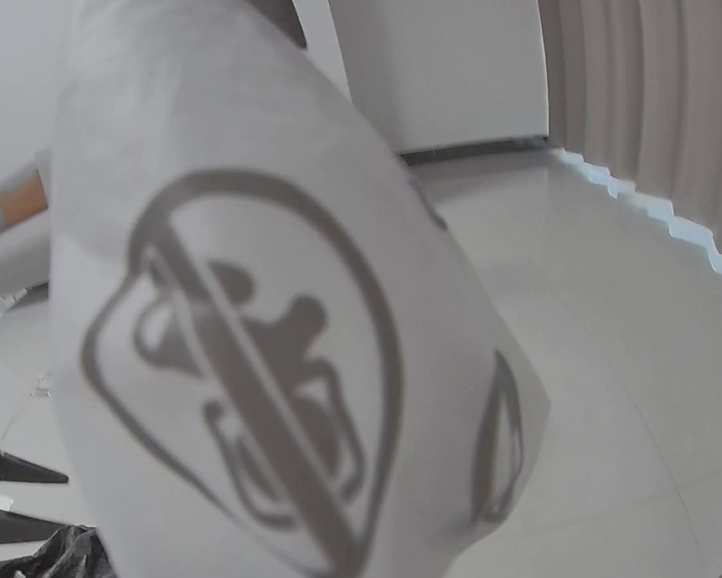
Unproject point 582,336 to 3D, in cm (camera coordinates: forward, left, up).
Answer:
(70.5, -49.9, -9.4)

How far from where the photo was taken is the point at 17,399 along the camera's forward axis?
691 mm

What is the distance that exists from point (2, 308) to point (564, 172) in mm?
3323

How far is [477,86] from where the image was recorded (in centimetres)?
165.1

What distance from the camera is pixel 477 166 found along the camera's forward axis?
5.776ft

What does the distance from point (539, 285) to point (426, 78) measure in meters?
1.296

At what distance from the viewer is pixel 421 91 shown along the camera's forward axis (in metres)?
1.653

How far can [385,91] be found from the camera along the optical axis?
164.2cm

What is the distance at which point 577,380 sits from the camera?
61.4 cm

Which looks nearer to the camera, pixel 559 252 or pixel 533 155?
pixel 559 252

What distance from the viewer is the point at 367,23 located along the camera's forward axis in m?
1.454

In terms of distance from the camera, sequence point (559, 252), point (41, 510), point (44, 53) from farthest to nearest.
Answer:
point (44, 53) → point (559, 252) → point (41, 510)

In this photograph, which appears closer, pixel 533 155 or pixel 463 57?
pixel 463 57

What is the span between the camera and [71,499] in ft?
1.465

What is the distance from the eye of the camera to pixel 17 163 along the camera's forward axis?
1469 millimetres

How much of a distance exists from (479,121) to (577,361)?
1525 mm

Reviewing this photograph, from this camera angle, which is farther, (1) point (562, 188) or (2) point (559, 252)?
(1) point (562, 188)

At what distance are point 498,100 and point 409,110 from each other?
0.494 meters

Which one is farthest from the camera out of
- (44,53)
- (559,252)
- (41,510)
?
(44,53)

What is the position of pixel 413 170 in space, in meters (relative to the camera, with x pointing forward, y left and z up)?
(1.817, -0.300, 0.636)

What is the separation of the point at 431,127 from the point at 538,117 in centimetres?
62.9

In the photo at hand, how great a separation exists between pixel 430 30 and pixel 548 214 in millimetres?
1083

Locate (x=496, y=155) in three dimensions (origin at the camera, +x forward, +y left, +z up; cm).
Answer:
(189.2, -80.0, 76.1)
